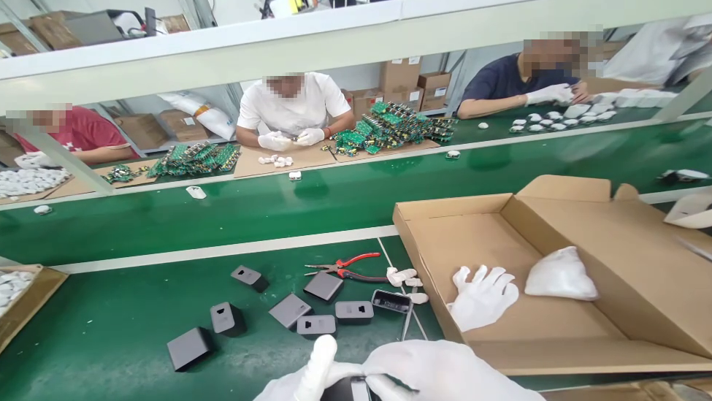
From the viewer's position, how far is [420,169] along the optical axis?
3.762ft

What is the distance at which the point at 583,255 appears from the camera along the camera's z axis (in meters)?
0.435

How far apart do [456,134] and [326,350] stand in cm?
108.5

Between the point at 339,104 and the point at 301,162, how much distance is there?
441 mm

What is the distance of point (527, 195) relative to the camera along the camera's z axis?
0.571 m

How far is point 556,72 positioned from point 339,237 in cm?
131.6

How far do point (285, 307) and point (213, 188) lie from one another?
836 mm

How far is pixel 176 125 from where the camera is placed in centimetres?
261.1

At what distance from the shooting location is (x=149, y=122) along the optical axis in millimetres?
2356

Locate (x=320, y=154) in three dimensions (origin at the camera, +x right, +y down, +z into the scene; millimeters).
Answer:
(-146, -230, 935)

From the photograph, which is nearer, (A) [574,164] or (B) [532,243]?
(B) [532,243]

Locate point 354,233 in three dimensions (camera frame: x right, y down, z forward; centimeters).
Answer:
(-0.6, 10.9, 56.8)

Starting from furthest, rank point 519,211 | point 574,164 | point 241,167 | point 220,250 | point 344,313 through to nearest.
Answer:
point 574,164 → point 241,167 → point 519,211 → point 220,250 → point 344,313

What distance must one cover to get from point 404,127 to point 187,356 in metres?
0.998

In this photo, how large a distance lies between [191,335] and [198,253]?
10.25 inches

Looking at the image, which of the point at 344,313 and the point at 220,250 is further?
the point at 220,250

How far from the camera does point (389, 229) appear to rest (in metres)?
0.566

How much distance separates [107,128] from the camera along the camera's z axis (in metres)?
0.985

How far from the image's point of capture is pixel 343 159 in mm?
895

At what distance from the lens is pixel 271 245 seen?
53.2 centimetres

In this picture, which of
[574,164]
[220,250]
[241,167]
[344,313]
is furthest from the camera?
[574,164]

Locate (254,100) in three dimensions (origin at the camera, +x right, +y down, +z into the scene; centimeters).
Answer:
(-44.3, -56.3, 102.4)
